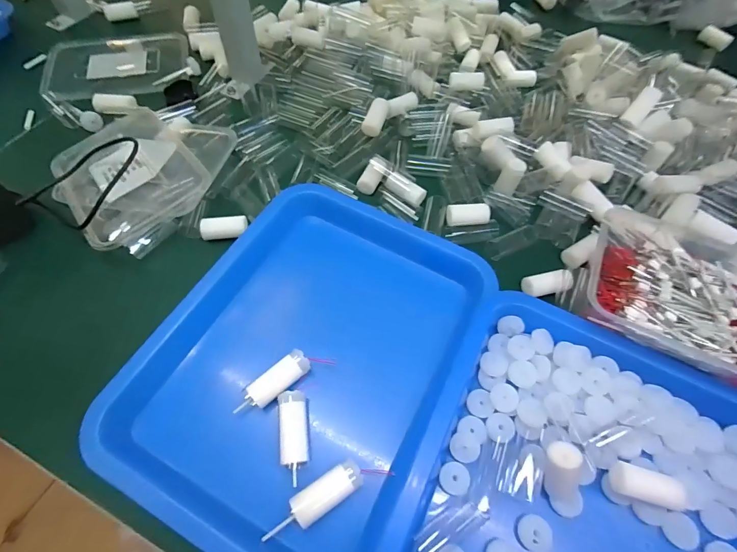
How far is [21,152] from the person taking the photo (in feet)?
1.36

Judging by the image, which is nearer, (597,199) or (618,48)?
(597,199)

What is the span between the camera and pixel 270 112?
446 mm

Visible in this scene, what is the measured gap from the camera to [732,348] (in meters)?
0.28

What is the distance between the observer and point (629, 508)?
0.27 m

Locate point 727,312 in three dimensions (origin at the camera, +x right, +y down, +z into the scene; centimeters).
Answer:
(28.6, 2.9, 30.0)

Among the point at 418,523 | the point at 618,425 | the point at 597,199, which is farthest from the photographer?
the point at 597,199

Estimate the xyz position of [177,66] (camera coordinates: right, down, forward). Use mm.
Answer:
(-254, -278, 498)

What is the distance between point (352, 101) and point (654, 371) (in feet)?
1.35

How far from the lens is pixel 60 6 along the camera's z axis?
551 mm

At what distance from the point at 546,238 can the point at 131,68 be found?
555 millimetres

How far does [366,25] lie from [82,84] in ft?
1.20

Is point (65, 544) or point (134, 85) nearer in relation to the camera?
point (134, 85)

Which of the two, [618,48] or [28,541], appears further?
[28,541]

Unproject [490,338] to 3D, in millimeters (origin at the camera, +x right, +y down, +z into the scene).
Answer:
(104, 54, 322)

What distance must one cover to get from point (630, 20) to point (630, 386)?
0.65m

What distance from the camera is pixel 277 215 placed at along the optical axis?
0.35m

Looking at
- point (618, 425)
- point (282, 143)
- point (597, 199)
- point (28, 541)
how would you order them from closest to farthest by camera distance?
point (618, 425), point (597, 199), point (282, 143), point (28, 541)

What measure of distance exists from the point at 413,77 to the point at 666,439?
44.9 centimetres

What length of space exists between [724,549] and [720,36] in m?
0.70

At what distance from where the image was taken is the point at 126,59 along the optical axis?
19.82 inches

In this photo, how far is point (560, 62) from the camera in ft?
1.68

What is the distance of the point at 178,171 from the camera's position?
1.229 feet
